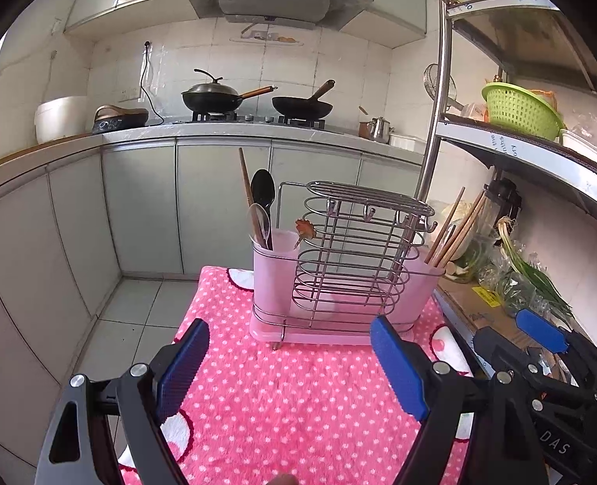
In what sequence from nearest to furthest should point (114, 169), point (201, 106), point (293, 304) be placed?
point (293, 304)
point (114, 169)
point (201, 106)

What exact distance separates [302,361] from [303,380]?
0.034 m

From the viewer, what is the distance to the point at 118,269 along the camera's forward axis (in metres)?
1.013

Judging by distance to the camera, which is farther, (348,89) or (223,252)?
(348,89)

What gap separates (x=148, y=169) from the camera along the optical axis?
842 mm

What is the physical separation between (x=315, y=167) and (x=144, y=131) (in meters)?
0.743

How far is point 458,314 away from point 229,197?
0.912 metres

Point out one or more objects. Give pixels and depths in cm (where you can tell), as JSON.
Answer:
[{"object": "black ladle", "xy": [263, 194], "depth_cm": 29.9}, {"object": "wire utensil rack", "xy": [353, 261]}, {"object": "pink dotted towel", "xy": [294, 390], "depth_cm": 27.8}]

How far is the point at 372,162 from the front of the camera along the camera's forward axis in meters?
1.017

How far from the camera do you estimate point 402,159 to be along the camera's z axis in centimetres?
102.9

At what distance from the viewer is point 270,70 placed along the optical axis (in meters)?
1.196

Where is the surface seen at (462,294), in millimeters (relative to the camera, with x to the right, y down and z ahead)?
(400, 120, 481)

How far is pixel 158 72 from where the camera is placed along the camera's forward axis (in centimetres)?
103.7

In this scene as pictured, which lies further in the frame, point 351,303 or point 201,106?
point 201,106

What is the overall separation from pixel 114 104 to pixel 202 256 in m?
1.241

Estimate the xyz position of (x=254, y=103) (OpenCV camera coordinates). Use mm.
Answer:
(-258, -851, 1283)

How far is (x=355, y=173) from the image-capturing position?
3.379ft

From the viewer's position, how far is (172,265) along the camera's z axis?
1.077 m
